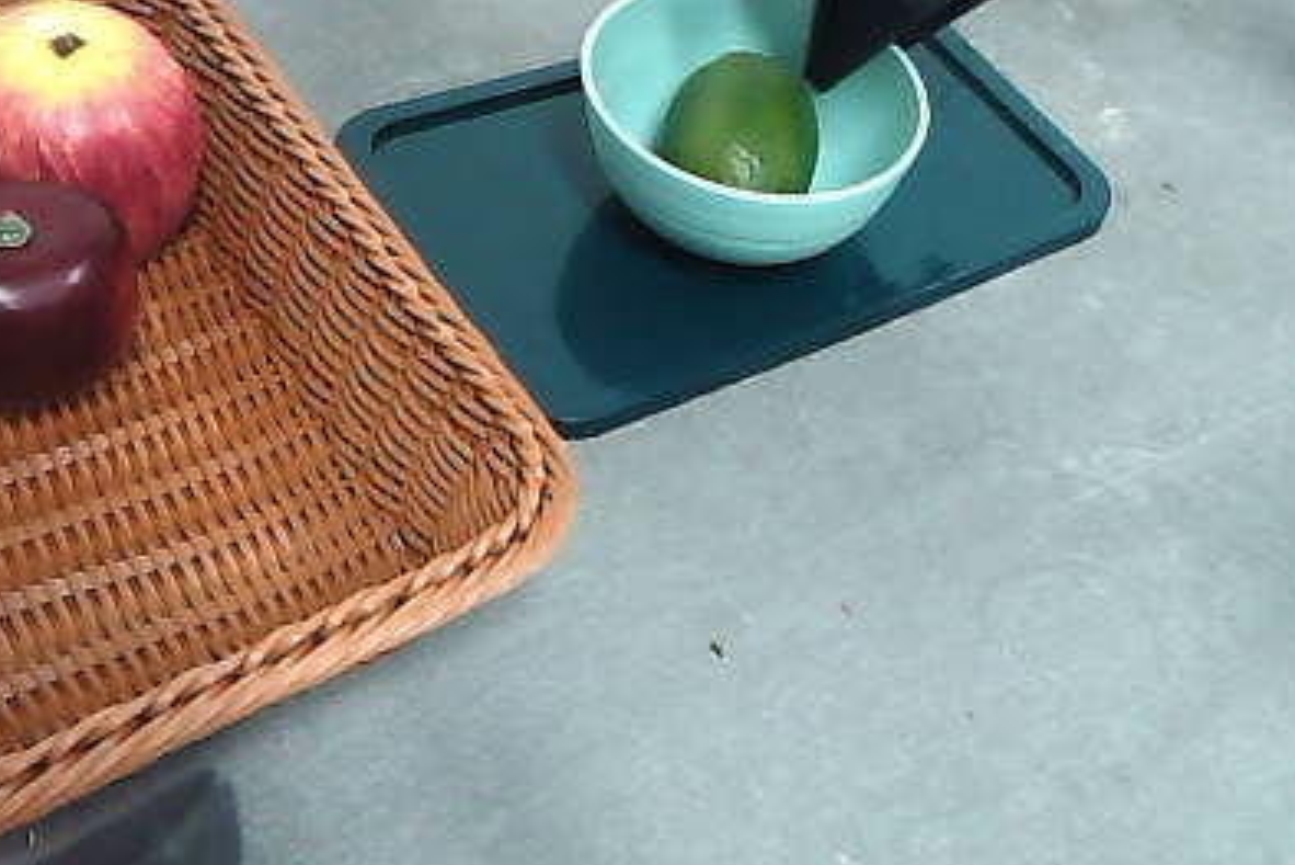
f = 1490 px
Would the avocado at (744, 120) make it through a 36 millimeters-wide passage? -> No.
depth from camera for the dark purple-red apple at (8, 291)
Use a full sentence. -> The z-distance from the camera to the dark purple-red apple at (8, 291) is 384 millimeters.
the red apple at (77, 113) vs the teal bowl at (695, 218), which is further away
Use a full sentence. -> Depth comparison of the red apple at (77, 113) and the teal bowl at (695, 218): the farther is the teal bowl.
